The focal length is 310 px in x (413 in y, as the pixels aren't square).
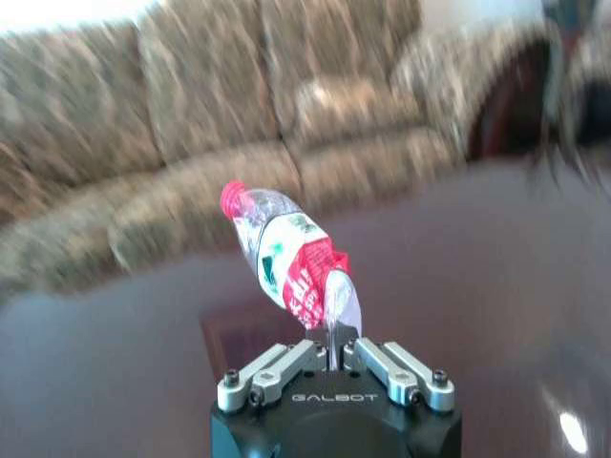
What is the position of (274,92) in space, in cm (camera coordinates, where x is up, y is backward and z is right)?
(48.4, -139.4, -14.5)

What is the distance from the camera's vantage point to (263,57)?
4.530 feet

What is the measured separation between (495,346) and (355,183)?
68.2cm

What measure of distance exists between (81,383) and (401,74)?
1368 mm

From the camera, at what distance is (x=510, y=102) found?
0.97 metres

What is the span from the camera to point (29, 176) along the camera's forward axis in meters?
1.16

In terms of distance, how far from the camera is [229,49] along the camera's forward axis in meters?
1.35

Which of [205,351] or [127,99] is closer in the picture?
[205,351]

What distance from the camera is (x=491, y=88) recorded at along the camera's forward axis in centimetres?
93.6

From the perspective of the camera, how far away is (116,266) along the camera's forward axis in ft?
2.92

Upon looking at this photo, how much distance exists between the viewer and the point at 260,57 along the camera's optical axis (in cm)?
137.6

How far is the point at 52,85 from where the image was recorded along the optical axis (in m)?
1.27

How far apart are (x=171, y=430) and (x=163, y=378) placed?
6.2 centimetres

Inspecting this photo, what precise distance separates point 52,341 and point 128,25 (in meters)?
1.28

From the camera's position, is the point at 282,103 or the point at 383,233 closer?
the point at 383,233

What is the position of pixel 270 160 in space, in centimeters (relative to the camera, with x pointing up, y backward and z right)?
(19.1, -105.8, -12.3)
